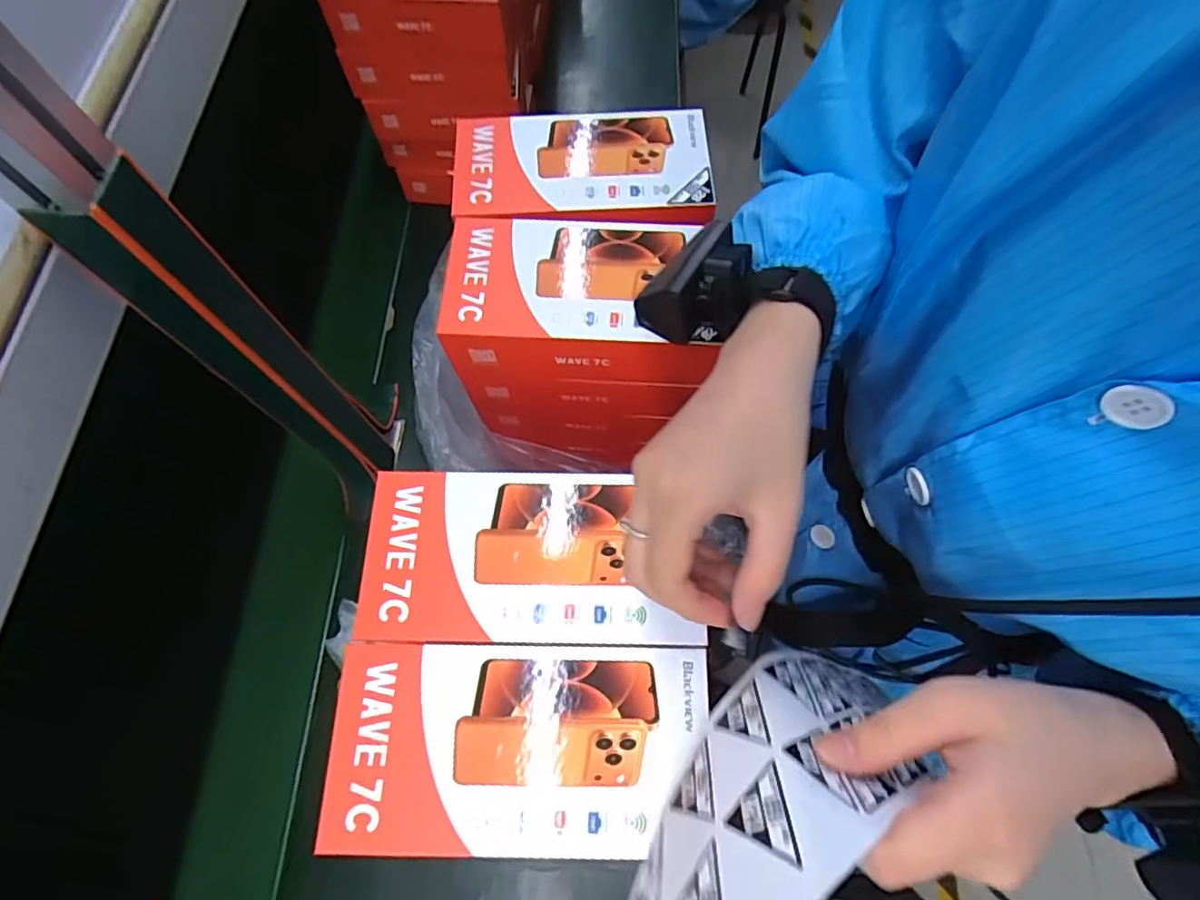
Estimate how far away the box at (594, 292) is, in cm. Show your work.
Endpoints: (440, 336), (717, 347)
Real size ~ 19.0 cm
Size in the image = sqrt((717 - 440)**2 + (347 - 336)**2) = 277 px
Focal length ~ 590 px
Distance from the camera = focal length * real size / size in the image = 590 * 19.0 / 277 = 40.5 cm
